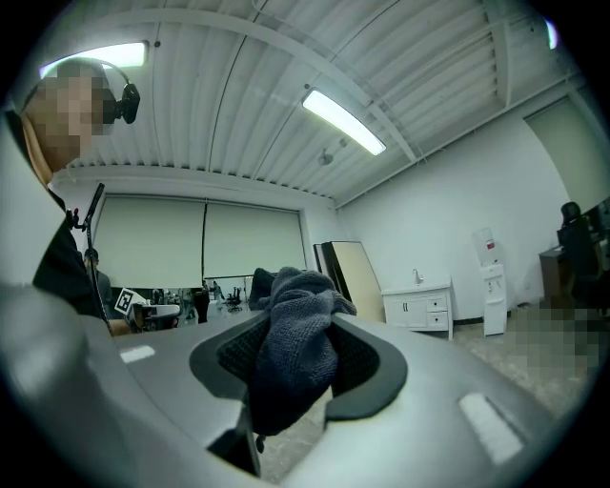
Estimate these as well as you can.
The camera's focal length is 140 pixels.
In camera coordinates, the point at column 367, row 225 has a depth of two hundred ninety-four centimetres.
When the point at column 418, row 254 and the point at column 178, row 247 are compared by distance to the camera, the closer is the point at column 178, row 247.
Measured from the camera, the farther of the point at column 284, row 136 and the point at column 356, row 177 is the point at column 356, row 177.
